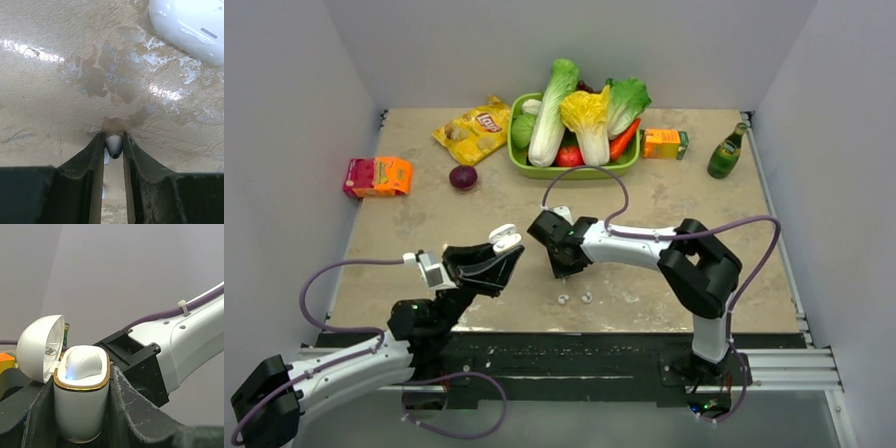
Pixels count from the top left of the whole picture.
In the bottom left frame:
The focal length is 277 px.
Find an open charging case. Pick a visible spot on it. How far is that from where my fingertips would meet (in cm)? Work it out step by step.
Where the fingertips would meet: pixel (83, 374), depth ≈ 14.8 cm
Open charging case: pixel (79, 412), depth ≈ 10.3 cm
Forward = object depth - fingertip depth = 10.3 - 14.8 = -4.5 cm
Right of the fingertips ≈ 0.1 cm
Down from the fingertips ≈ 0.7 cm
Total distance = sqrt(forward^2 + right^2 + down^2) = sqrt((-4.5)^2 + 0.1^2 + 0.7^2) = 4.6 cm
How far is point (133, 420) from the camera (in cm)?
7.7
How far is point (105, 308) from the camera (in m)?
0.910
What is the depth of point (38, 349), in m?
0.102
